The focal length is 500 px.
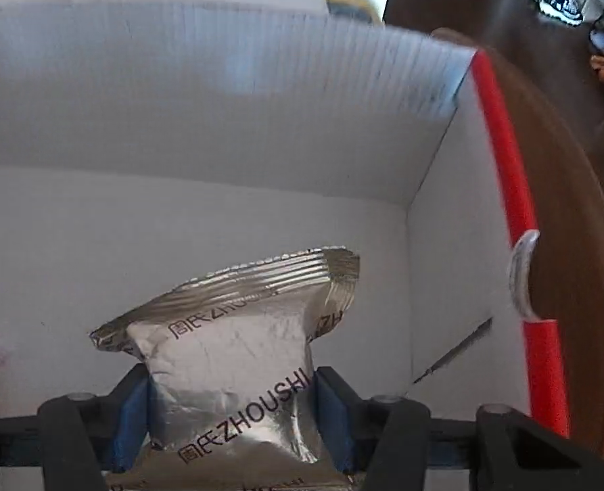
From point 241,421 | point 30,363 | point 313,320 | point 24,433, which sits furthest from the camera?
point 30,363

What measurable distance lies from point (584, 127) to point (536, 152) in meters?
1.62

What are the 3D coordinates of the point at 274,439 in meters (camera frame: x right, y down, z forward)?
(-0.006, 0.050, 0.124)

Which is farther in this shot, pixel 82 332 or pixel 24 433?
pixel 82 332

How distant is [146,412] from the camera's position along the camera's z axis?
0.12 metres

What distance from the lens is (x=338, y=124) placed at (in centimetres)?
22.6

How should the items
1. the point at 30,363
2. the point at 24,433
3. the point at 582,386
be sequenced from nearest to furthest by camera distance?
1. the point at 24,433
2. the point at 30,363
3. the point at 582,386

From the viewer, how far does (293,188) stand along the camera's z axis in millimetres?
264

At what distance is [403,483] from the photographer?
6.7 cm

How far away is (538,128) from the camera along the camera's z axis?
0.962ft

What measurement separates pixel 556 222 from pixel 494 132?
13.6 cm

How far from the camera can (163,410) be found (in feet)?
0.40

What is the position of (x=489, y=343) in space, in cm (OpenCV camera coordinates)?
(6.1, 3.1, 15.2)

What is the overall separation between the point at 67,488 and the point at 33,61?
0.20m

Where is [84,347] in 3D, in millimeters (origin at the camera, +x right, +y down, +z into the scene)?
(-96, 45, 206)

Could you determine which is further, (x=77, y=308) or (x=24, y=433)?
(x=77, y=308)

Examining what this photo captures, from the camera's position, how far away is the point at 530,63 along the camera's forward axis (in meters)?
1.75

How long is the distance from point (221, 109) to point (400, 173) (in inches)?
3.70

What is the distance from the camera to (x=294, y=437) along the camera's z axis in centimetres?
12.5

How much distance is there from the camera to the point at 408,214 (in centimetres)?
26.9

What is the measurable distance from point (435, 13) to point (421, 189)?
72.95 inches

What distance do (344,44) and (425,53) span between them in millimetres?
32

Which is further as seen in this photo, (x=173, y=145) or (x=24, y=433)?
(x=173, y=145)
